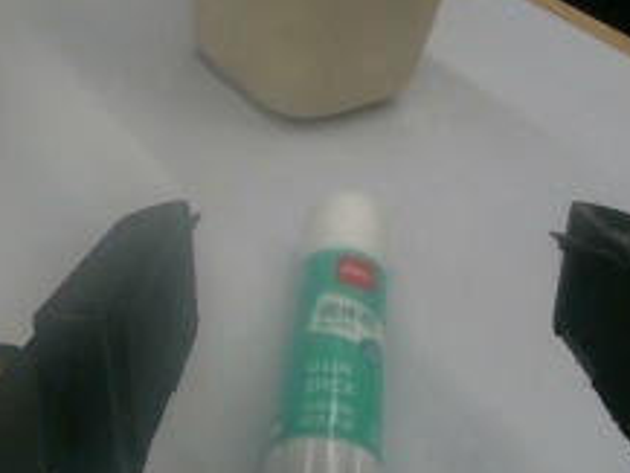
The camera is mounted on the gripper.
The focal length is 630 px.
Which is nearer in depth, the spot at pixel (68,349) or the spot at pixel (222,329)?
the spot at pixel (68,349)
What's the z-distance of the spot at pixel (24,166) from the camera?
around 0.204 metres
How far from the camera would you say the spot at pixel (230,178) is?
around 0.221 metres
